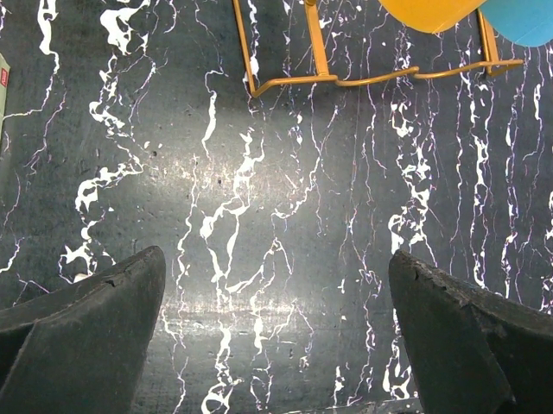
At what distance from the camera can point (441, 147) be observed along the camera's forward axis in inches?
18.09

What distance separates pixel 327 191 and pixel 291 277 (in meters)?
0.098

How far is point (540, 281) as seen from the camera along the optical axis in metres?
0.522

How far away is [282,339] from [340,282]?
3.39 inches

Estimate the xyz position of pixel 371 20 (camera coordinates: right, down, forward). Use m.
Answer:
(0.109, -0.214, 0.426)

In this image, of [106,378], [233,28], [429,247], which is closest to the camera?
[106,378]

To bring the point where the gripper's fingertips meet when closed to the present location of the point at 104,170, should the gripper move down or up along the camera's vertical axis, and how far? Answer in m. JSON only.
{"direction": "up", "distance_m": 0.051}

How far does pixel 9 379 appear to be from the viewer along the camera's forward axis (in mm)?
64

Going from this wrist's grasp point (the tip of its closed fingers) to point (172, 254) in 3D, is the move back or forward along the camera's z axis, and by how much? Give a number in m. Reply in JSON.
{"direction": "forward", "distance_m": 0.192}

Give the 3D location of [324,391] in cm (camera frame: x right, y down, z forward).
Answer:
(5.1, 19.7, 39.4)

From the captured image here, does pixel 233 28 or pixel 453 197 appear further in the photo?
pixel 453 197

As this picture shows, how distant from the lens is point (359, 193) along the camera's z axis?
16.33 inches

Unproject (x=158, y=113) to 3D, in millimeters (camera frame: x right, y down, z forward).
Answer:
(-106, -85, 339)

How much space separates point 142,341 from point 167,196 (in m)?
0.231

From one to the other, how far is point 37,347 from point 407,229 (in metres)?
0.418

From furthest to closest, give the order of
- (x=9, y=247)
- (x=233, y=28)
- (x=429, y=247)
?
(x=429, y=247) > (x=233, y=28) > (x=9, y=247)

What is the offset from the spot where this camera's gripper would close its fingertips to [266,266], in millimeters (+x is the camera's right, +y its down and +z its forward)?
(-9, 41, 224)

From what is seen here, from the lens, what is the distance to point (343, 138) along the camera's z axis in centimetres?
40.9

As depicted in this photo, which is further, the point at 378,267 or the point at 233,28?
the point at 378,267

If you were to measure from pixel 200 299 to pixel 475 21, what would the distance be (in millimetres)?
492

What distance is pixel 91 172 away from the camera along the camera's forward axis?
31.8 cm

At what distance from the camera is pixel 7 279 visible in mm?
295

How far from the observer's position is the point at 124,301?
110 mm

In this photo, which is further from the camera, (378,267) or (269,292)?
(378,267)

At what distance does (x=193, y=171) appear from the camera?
1.147 ft

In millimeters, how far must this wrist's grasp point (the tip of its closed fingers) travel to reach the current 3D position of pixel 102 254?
228

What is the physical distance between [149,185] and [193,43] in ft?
0.458
